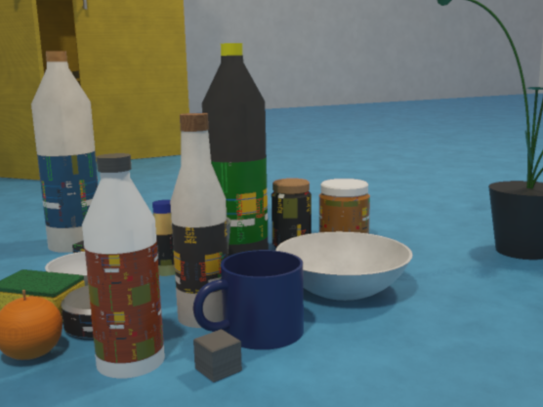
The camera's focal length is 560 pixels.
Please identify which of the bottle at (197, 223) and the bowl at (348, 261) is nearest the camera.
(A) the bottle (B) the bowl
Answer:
(A)
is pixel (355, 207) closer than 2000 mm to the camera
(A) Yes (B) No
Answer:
(A)
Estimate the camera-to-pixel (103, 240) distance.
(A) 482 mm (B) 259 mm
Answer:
(A)
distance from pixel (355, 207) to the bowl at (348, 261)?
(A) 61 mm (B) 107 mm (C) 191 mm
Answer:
(B)
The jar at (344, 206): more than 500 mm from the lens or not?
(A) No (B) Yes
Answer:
(B)
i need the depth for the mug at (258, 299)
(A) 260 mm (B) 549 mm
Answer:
(B)
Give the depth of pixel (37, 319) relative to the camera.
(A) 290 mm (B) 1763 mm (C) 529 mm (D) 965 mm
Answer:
(C)
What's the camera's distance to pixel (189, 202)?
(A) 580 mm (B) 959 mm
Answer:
(A)
